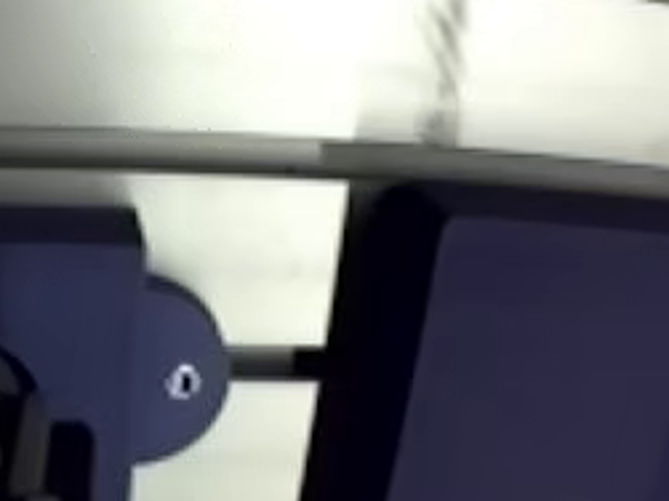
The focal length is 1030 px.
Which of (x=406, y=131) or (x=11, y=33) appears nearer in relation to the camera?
(x=11, y=33)

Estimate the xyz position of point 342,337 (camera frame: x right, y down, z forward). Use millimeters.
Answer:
(2, 21, 245)

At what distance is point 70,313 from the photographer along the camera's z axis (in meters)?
0.198

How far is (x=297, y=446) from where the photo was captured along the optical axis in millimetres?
249

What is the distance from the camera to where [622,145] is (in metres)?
0.245

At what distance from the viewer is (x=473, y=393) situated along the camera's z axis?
25.1 cm

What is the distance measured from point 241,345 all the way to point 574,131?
96mm

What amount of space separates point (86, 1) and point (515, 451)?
15.4cm

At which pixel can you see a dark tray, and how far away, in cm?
(603, 417), 26.5 cm

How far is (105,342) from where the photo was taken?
202mm

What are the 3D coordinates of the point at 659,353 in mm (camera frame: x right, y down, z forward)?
(88, 26, 263)

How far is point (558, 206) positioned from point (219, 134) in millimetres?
77

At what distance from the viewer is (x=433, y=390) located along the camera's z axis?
0.248 meters

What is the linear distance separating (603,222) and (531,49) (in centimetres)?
4.3

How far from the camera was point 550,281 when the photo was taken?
0.246 m

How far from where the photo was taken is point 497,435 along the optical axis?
10.16 inches

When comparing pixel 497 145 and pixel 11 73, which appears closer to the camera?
pixel 11 73

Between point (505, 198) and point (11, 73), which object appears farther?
point (505, 198)
